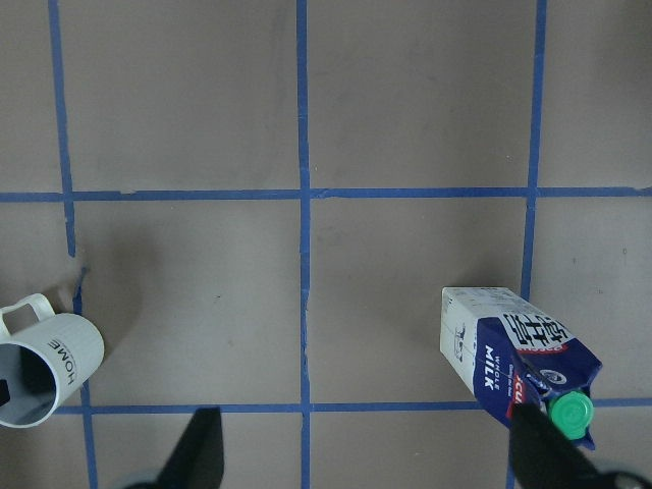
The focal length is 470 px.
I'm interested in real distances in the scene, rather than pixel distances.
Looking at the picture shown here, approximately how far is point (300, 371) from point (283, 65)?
32.2 centimetres

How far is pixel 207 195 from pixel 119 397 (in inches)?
9.82

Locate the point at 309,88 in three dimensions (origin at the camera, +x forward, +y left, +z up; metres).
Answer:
(0.473, 0.019, 0.156)

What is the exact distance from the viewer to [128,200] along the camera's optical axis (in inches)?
19.30

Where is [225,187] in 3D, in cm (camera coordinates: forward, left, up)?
(48.9, 10.6, 5.8)

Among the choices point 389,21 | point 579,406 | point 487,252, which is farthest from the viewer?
point 487,252

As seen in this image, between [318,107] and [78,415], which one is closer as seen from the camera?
[318,107]

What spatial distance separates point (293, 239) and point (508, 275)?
0.766ft

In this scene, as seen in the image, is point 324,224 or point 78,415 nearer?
point 324,224

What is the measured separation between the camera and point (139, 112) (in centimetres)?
47.6

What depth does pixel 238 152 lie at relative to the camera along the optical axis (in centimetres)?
48.3

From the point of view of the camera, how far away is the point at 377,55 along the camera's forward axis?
1.539ft

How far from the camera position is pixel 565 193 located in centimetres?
49.5

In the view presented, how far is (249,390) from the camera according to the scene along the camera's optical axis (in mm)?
526

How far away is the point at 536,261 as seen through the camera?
50.7cm

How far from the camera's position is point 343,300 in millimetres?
511

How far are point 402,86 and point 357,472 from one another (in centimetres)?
42.8

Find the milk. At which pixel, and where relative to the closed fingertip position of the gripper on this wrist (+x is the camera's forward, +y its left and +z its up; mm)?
(515, 362), offset (188, -126, -29)
